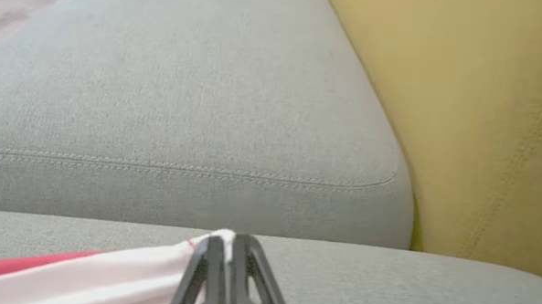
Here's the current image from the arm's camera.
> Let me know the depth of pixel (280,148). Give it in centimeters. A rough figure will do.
47 centimeters
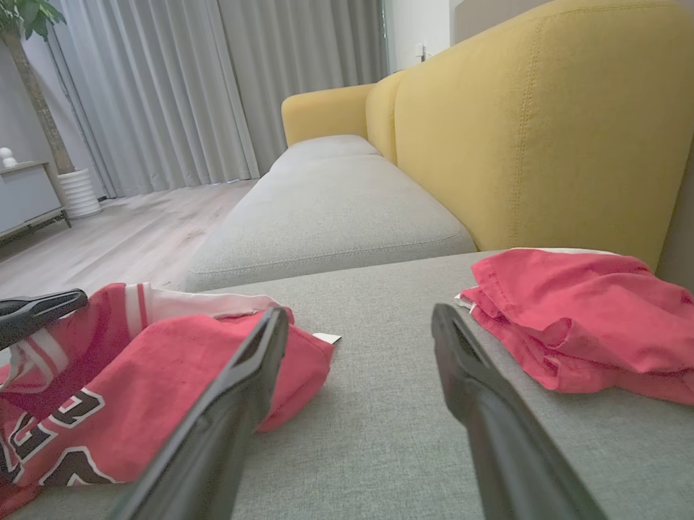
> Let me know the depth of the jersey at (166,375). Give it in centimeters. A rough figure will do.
21 centimeters
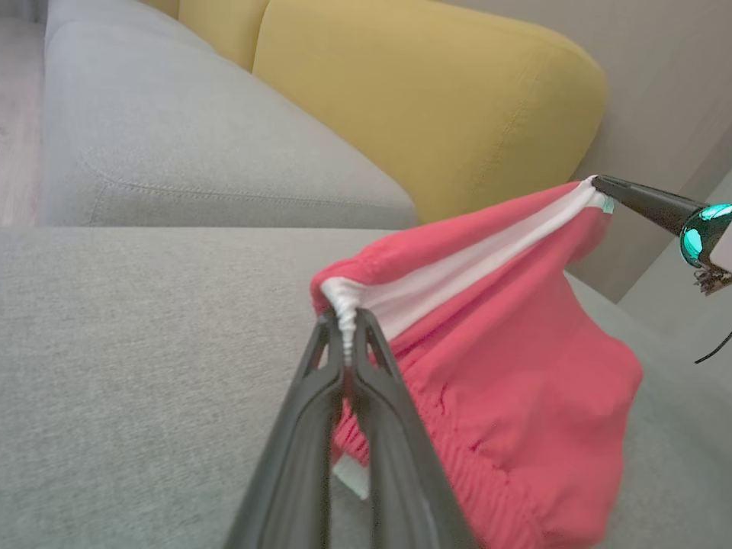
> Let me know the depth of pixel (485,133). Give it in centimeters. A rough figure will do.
68 centimeters
